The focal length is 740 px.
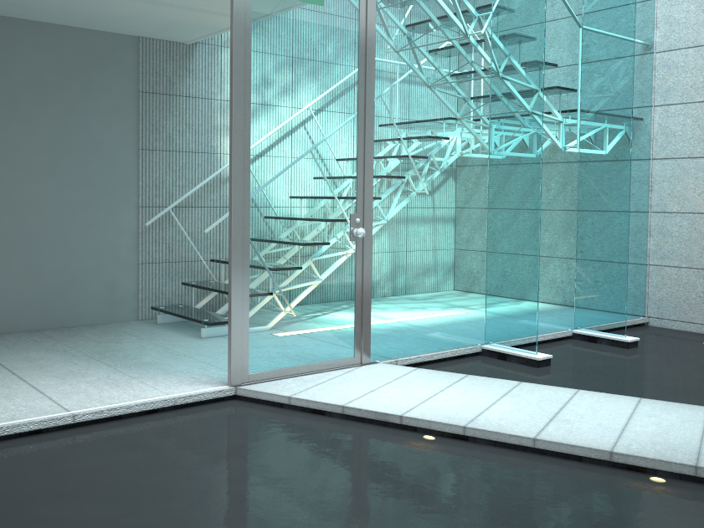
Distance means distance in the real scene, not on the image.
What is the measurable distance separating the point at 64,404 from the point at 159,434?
49 cm

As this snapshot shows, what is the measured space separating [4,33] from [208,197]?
5.80 ft

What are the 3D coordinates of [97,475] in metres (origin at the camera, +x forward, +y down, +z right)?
(2.50, 0.71, -0.86)

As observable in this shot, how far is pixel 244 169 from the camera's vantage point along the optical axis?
342cm

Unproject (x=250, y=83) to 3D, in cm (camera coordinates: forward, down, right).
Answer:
(341, -84, -47)

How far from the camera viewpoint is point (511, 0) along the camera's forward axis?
434 centimetres

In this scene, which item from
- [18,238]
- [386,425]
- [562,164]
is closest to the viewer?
[386,425]

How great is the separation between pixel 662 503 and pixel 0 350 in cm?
346

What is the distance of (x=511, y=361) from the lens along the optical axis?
4406 millimetres

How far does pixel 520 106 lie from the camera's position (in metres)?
4.33

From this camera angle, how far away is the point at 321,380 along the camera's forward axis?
363 centimetres

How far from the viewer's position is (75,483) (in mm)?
2431

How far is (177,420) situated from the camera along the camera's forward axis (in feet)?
10.3

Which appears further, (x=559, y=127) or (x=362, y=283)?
(x=559, y=127)

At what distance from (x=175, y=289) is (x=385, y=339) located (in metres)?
2.00

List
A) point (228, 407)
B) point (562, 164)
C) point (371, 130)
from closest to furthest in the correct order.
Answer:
point (228, 407) → point (371, 130) → point (562, 164)

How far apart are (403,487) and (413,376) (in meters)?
1.28

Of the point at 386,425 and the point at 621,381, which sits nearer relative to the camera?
the point at 386,425

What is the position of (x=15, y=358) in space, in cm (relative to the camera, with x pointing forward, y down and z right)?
(396, 51, -181)

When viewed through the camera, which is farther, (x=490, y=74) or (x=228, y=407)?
(x=490, y=74)

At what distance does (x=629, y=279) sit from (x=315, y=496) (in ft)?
13.1

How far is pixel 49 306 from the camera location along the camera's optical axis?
15.9 feet

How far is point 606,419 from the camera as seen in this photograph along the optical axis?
3086 millimetres
